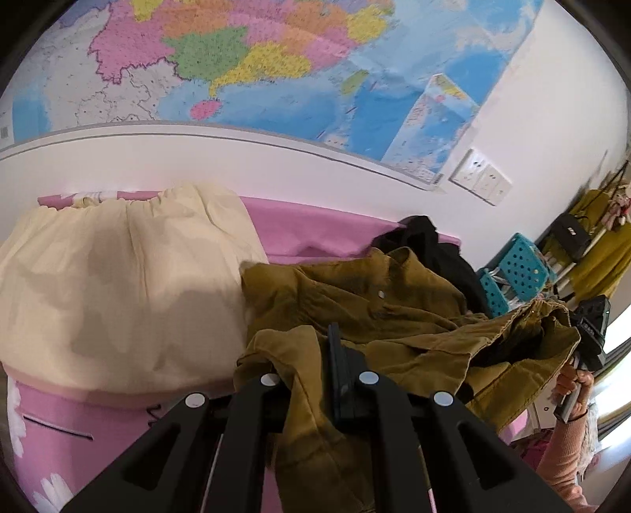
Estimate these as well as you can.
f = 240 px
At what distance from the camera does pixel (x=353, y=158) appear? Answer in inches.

13.7 inches.

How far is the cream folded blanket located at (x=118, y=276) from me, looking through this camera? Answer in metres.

0.161 metres.

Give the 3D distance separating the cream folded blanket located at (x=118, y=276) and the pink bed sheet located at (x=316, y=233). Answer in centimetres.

32.4 centimetres.

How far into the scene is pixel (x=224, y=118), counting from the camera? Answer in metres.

0.246 metres.

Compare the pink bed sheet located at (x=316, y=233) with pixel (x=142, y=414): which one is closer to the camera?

Pixel (x=142, y=414).

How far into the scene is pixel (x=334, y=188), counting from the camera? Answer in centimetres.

39.0 centimetres.

